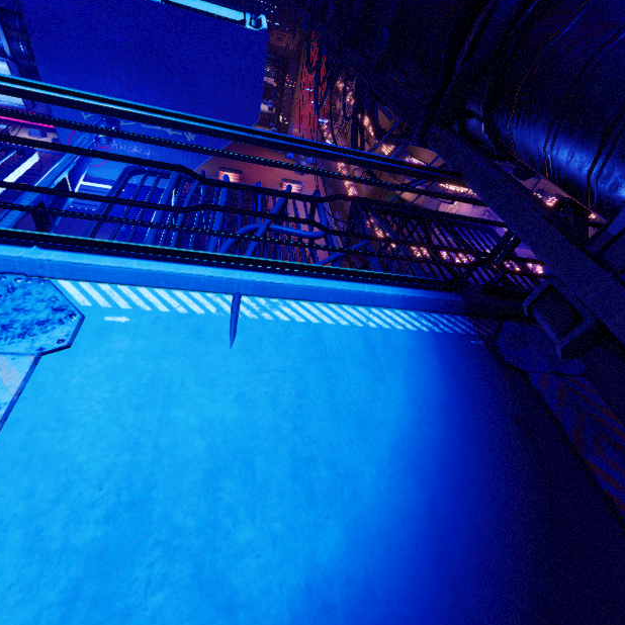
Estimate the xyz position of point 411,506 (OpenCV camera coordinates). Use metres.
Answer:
(0.66, 1.29, 2.17)

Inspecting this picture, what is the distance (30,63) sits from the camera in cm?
1094

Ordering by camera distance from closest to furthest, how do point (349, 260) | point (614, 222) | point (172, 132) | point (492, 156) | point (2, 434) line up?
point (614, 222), point (2, 434), point (492, 156), point (172, 132), point (349, 260)

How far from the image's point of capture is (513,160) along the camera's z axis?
12.4 ft

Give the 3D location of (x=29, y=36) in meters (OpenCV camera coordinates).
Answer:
(-8.91, -8.68, 10.03)

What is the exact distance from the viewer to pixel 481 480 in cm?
242

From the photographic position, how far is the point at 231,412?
232 cm

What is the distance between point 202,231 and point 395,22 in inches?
189

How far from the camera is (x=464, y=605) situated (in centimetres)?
187

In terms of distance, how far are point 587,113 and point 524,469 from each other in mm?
2564

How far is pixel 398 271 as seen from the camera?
24162 millimetres

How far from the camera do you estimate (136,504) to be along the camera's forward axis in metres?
1.82

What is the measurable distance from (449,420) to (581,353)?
3.68ft

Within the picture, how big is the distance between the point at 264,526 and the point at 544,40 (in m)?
3.90

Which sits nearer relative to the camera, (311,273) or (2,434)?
(2,434)

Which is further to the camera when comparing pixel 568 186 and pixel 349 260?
pixel 349 260

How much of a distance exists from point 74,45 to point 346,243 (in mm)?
11904

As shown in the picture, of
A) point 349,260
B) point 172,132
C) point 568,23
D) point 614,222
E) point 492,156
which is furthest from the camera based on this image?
point 349,260

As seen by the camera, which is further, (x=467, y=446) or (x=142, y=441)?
(x=467, y=446)

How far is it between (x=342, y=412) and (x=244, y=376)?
2.67 ft

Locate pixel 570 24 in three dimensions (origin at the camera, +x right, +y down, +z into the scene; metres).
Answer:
(1.84, -2.05, 2.29)

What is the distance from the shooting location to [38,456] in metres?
1.87

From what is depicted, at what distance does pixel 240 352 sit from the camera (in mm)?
2690
